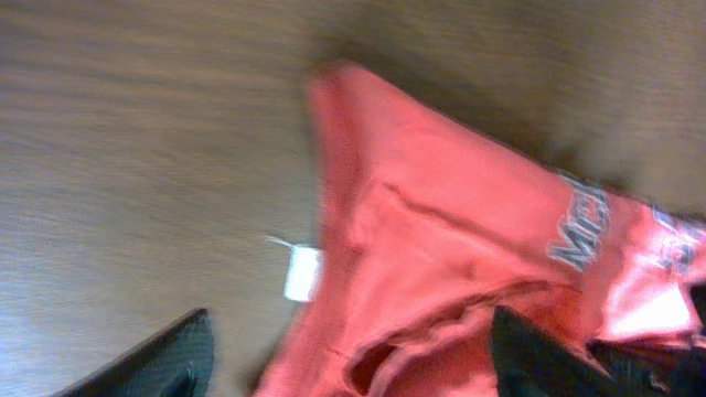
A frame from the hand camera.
Could you tell me the width of the white label at (305, 260) (cm)?
Answer:
1.6
I want to know how far the red fabric at (447, 214) is from the camera. Report lengths in cm.
Answer:
19.4
